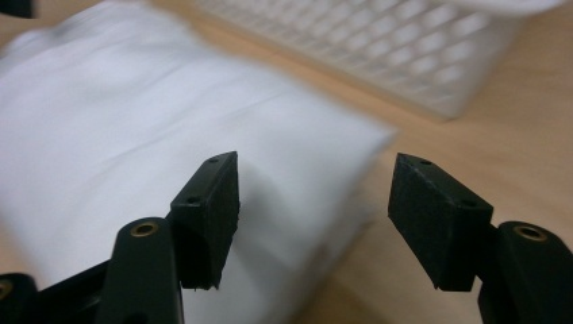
Query: What is the depth value of the surface at x=93, y=123, in cm? Round it.
Result: 21 cm from the camera.
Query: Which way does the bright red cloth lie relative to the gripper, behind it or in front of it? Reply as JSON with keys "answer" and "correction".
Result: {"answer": "The cloth lies beyond the gripper fingers, mostly on the left.", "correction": "The cloth is white, not bright red."}
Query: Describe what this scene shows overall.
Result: Two black gripper fingers reach into view from the bottom, over a light brown, wood-like surface. A piece of pale fabric covers much of the left side, and part of a light-coloured container with a pattern of holes is at the top. Everything past the gripper is rather blurry.
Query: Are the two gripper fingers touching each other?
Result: No, there's a gap between them.
